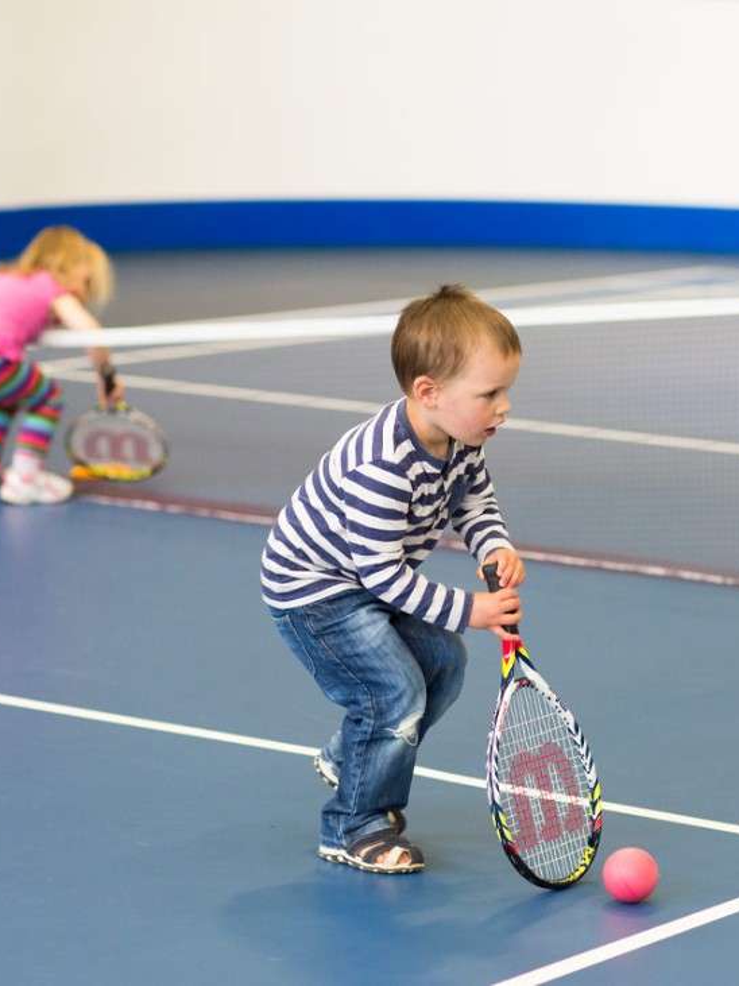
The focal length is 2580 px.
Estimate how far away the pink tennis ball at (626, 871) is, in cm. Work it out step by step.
Opposite edges: (601, 875), (659, 875)
Physical span ≈ 10.6 cm
Span in the image = 659 − 601 = 58 px
Distance from the camera = focal length × physical span ÷ span in the image = 2580 × 10.6 ÷ 58 = 471.5 cm
